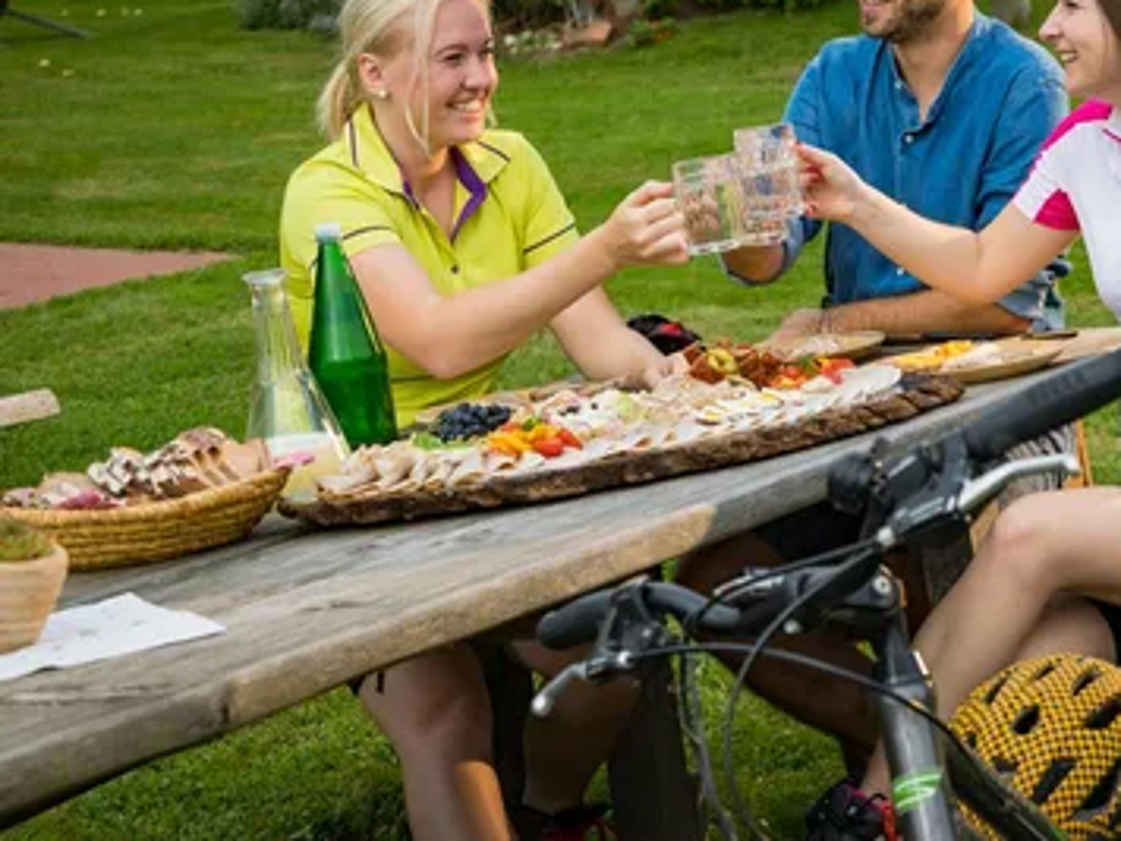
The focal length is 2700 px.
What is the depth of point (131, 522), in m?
3.465
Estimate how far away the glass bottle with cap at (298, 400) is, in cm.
384.8
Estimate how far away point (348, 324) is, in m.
4.047
